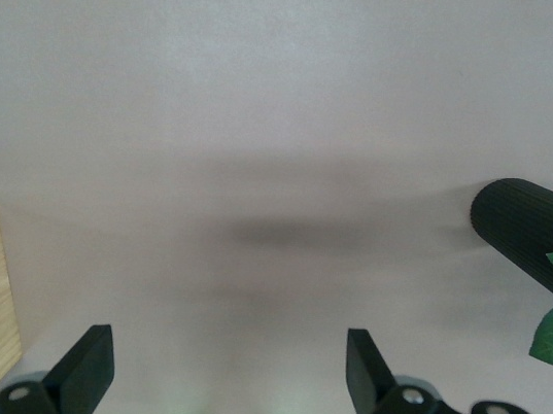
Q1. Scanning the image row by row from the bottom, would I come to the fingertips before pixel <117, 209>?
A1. Yes.

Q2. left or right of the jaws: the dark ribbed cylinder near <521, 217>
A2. Easy: right.

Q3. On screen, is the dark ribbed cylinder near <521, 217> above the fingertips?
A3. Yes.

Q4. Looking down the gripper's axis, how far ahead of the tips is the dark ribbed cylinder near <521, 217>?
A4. It's 279 millimeters.

